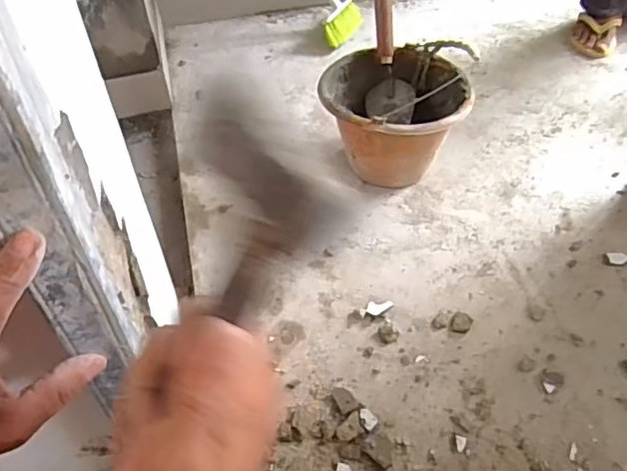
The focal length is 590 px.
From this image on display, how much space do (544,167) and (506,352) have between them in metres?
0.398

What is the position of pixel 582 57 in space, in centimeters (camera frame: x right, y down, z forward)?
(57.6, -38.2, 126.2)

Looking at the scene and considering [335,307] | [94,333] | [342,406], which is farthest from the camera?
[335,307]

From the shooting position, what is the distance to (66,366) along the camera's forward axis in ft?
1.106

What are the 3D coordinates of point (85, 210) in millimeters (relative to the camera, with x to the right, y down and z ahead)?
(-114, -13, 295)

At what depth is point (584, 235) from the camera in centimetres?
95.2

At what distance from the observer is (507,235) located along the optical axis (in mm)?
964

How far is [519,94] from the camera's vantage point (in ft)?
3.917

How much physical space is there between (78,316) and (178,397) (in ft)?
0.418

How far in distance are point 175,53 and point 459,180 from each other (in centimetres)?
73.7

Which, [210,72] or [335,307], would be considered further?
[210,72]

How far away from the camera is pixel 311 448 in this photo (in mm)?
759

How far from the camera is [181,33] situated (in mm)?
1420

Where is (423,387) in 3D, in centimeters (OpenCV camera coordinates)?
(15.2, 20.9, 81.0)

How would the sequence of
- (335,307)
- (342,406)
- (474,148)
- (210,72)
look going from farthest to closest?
1. (210,72)
2. (474,148)
3. (335,307)
4. (342,406)

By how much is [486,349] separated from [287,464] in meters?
0.322

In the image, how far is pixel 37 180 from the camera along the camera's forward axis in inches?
9.94

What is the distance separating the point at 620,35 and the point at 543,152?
0.411 metres

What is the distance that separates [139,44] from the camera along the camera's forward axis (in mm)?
1104

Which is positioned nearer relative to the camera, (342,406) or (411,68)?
(342,406)

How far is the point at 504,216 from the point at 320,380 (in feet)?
1.398

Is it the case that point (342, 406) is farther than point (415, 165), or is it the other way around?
point (415, 165)

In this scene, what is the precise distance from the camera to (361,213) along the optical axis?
102.0cm
